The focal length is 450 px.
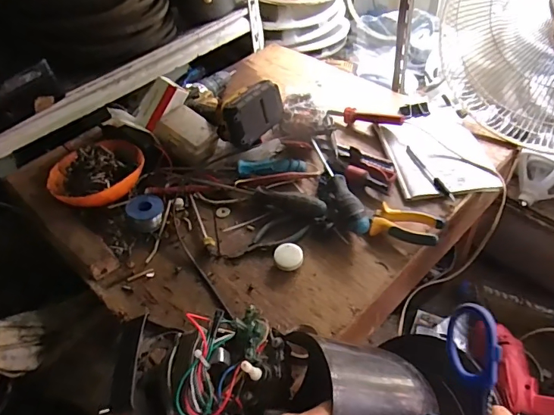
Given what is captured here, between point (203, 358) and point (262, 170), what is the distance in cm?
41.8

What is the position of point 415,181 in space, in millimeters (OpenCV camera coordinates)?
(215, -41, 691)

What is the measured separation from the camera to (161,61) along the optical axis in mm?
901

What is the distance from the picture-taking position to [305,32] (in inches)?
44.59

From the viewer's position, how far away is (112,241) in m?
0.67

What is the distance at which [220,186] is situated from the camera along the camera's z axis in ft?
2.35

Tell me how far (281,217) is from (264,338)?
315 millimetres

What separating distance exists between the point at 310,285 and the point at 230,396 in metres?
0.26

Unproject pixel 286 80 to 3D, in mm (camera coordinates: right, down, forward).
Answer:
(19, -272, 955)

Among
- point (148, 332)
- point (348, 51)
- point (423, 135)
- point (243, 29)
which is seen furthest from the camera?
point (348, 51)

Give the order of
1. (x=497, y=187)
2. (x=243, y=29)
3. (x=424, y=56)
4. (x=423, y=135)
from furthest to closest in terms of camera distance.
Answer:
(x=424, y=56)
(x=243, y=29)
(x=423, y=135)
(x=497, y=187)

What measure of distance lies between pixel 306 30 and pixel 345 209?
67.4 centimetres

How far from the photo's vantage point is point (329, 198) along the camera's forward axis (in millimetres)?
694

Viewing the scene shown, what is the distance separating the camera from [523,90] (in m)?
0.82

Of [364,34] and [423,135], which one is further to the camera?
[364,34]

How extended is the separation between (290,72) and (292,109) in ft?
0.68

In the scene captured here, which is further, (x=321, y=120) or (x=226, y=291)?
(x=321, y=120)

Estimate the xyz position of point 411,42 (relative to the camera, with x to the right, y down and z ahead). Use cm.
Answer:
(35.4, -43.3, 117.0)

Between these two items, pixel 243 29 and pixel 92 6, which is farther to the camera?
pixel 243 29

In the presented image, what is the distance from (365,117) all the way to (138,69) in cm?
45.7

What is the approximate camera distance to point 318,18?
1.13 meters

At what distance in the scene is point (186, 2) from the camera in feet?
3.08

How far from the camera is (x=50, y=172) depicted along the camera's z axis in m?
0.72
